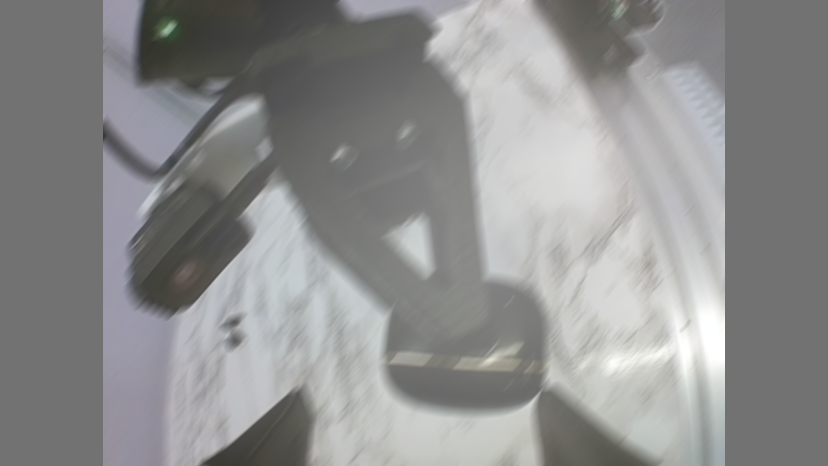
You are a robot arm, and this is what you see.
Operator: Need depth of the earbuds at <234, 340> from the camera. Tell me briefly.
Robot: Its depth is about 36.0 cm.
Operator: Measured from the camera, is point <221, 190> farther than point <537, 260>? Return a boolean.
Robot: false
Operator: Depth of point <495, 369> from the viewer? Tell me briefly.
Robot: I'd estimate 8.8 cm.
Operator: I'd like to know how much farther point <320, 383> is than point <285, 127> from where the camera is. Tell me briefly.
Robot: 18.3 cm more distance.
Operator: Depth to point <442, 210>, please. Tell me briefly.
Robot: Estimated at 10.1 cm.
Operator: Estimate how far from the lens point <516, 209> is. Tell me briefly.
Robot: 25.1 cm.
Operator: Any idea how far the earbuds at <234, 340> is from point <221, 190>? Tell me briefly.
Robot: It comes to 33.0 cm.
